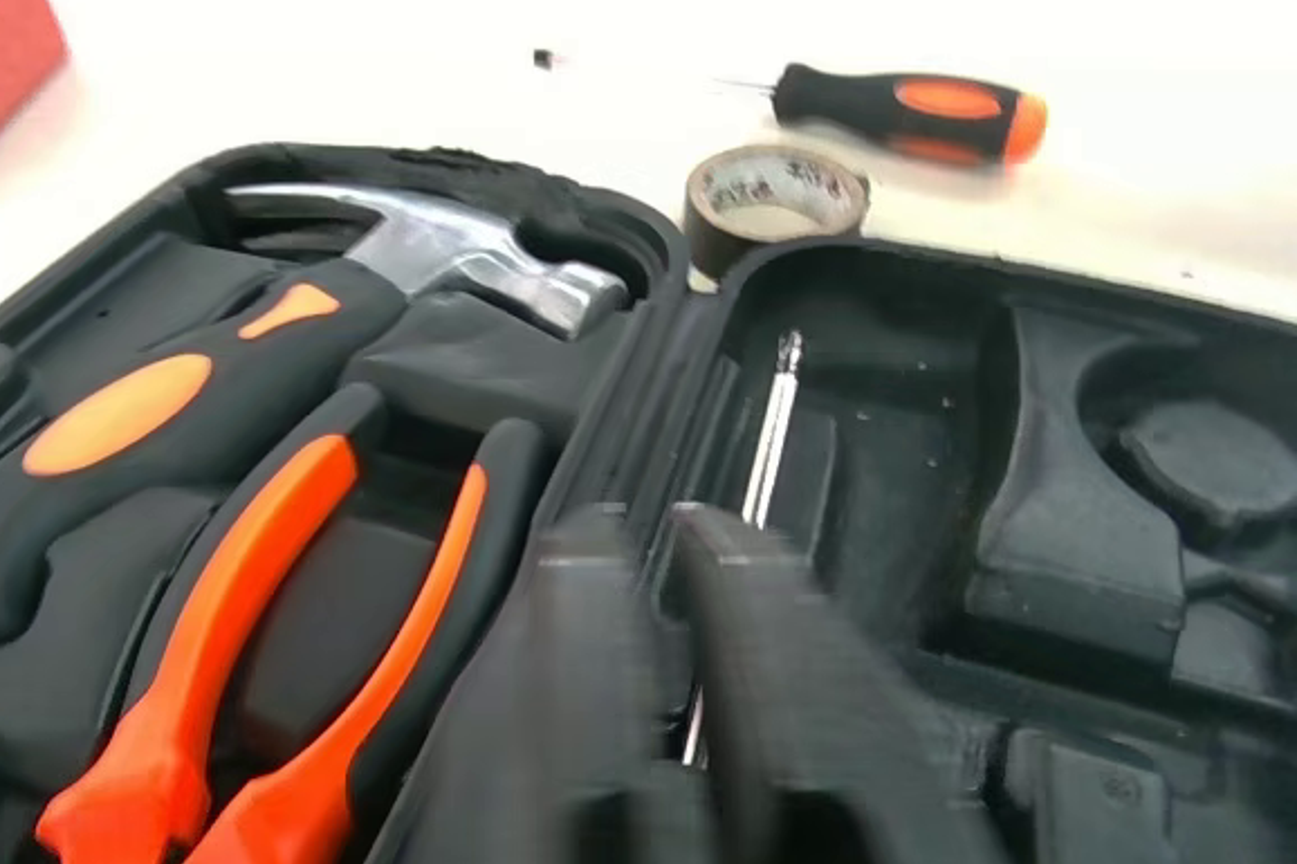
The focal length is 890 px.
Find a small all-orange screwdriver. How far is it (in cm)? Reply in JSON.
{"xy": [941, 117], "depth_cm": 28.0}
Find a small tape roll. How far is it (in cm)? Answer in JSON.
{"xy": [750, 196], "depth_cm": 26.5}
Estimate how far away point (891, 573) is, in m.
0.17
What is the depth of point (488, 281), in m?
0.21
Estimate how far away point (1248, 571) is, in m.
0.16
